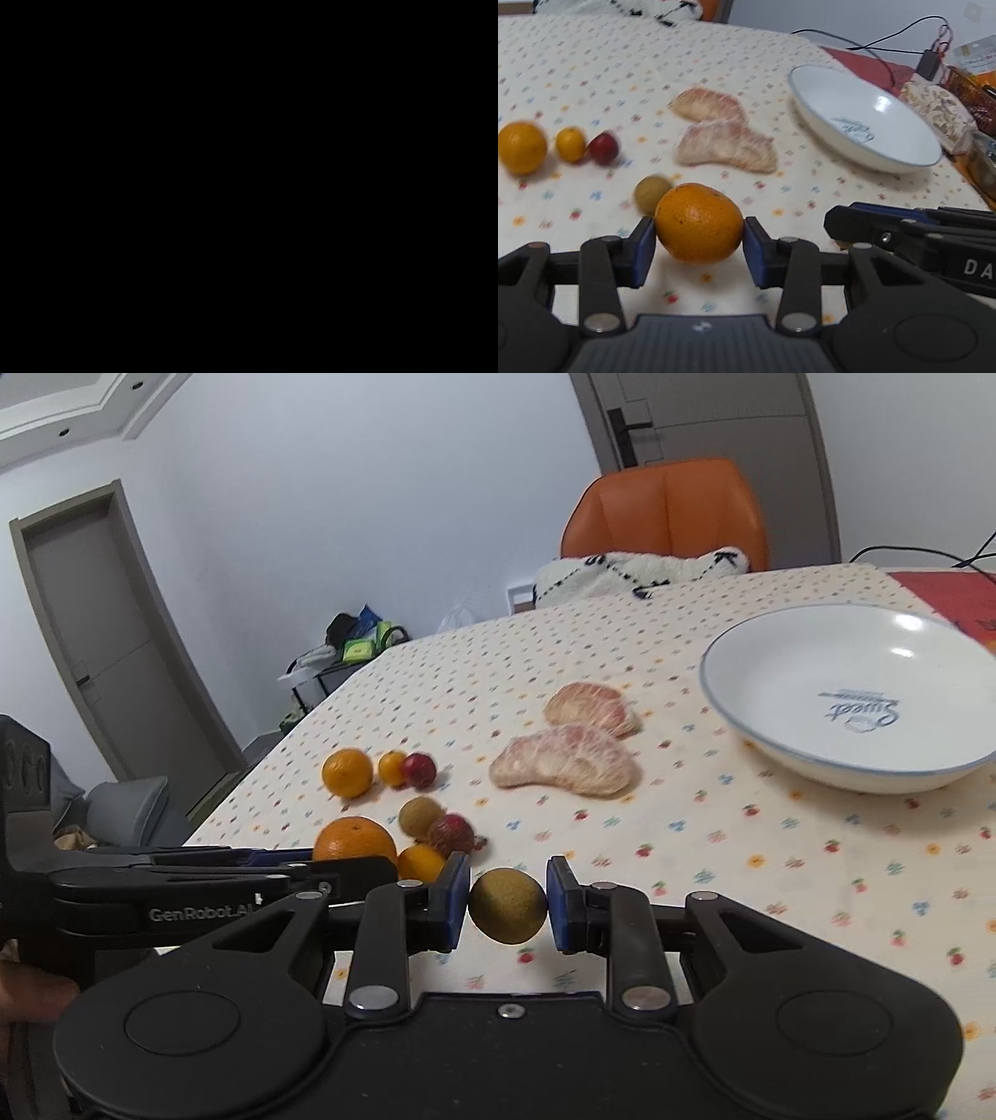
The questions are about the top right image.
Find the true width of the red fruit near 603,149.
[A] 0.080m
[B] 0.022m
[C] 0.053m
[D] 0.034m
[B]
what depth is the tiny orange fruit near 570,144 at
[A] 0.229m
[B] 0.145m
[A]
